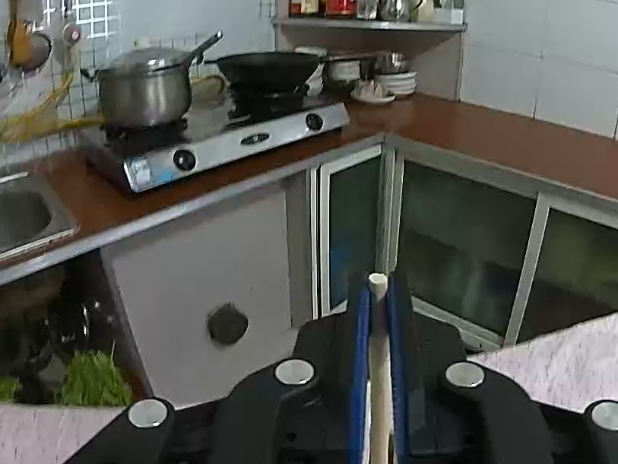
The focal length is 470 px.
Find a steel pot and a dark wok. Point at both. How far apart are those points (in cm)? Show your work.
Steel pot: at (143, 86), depth ≈ 98.7 cm
Dark wok: at (283, 68), depth ≈ 130.3 cm
Gap across the image ≈ 29.1 cm
Depth gap = 130.3 − 98.7 = 31.6 cm
Total distance = √(gap across the image² + depth gap²) = √(29.1² + 31.6²) = 43.0 cm
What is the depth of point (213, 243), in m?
1.117
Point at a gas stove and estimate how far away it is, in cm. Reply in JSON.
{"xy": [240, 127], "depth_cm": 115.4}
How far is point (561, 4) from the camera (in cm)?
155.6
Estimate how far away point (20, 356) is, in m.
0.882
